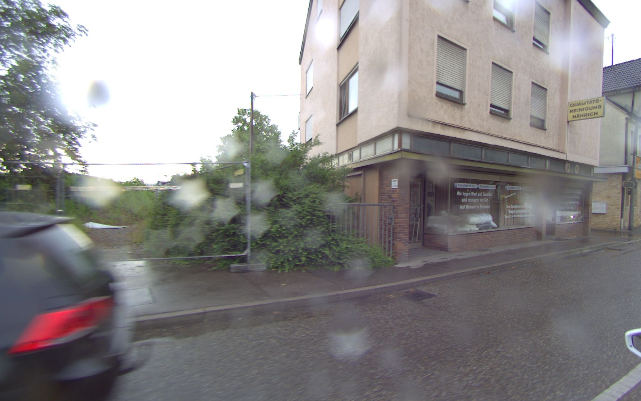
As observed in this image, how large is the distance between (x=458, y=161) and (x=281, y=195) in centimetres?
458

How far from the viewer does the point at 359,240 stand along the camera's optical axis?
771 centimetres

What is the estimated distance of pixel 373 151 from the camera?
354 inches

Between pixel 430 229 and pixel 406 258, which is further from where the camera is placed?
pixel 430 229

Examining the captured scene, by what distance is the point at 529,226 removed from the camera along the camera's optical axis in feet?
40.7

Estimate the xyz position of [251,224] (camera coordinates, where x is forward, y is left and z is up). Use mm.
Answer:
(6894, 1495, -438)

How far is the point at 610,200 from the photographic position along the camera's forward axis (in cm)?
1919

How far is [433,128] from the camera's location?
8.09 meters

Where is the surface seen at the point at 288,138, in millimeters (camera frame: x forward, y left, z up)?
(8815, 917, 1660)

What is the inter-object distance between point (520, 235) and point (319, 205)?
893cm

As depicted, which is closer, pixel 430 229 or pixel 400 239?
pixel 400 239

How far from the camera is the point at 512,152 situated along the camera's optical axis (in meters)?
11.1

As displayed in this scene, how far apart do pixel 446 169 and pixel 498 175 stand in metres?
2.95

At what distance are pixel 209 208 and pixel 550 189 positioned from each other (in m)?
16.4

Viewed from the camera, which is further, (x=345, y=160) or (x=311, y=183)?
(x=345, y=160)

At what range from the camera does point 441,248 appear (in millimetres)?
9272

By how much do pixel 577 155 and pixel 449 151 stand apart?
9227 millimetres

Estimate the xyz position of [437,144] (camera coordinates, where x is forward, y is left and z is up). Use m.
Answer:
(8.82, -3.08, 1.50)

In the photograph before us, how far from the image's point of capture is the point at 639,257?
939cm

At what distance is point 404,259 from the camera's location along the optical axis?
7.77 m

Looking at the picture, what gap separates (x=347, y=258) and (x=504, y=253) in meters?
5.00

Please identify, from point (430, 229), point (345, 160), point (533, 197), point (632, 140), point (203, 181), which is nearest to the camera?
point (203, 181)

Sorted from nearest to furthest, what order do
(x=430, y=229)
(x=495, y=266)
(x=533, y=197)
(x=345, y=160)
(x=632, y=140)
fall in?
(x=495, y=266) < (x=430, y=229) < (x=345, y=160) < (x=533, y=197) < (x=632, y=140)
